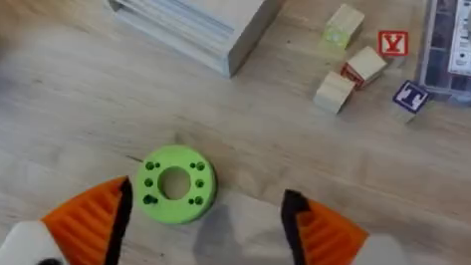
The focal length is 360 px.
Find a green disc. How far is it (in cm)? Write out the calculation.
Pixel: (173, 158)
Edge pixels: (176, 145), (176, 223)
Size in the image = 223 - 145 = 78 px
Real size ≈ 8.6 cm
Depth = focal length × real size / size in the image = 360 × 8.6 / 78 = 39.7 cm
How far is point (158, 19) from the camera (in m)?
0.450
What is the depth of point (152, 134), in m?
0.434
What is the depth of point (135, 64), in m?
0.456
